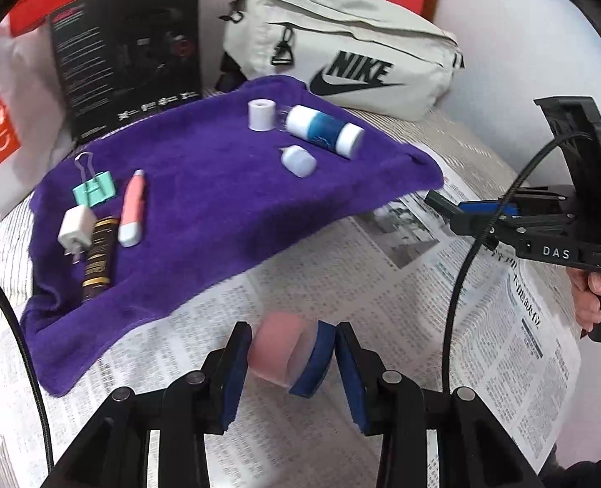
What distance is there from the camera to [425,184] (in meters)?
0.238

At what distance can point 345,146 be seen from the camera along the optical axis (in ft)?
0.766

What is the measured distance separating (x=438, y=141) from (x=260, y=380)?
403 mm

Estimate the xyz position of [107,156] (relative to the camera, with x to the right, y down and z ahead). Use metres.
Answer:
(-0.208, -0.101, 0.208)

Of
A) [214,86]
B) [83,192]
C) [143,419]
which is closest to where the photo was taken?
[143,419]

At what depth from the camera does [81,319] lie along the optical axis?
9.9 centimetres

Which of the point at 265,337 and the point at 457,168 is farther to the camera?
the point at 457,168

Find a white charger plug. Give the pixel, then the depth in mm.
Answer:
(75, 233), 139 mm

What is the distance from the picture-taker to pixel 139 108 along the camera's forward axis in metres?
0.284

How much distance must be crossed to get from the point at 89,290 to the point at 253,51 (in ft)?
1.141

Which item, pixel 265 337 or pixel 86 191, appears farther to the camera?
pixel 86 191

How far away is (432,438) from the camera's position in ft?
0.342

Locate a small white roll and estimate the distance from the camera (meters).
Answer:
(261, 115), 0.257 meters

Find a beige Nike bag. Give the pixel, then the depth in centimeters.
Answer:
[338,58], 28.0 centimeters

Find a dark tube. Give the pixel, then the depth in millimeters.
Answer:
(98, 262), 140 millimeters

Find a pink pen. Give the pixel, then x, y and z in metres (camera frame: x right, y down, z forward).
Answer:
(132, 210), at (-0.132, -0.029, 0.170)

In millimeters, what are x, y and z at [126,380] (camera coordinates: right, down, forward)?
(-105, 81, 112)

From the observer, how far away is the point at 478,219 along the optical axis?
0.170 meters

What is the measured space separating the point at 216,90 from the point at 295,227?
0.354m

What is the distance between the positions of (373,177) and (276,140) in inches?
4.85

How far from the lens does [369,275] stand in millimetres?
176

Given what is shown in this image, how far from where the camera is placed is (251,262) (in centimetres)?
16.4

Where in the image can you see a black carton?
(126,46)
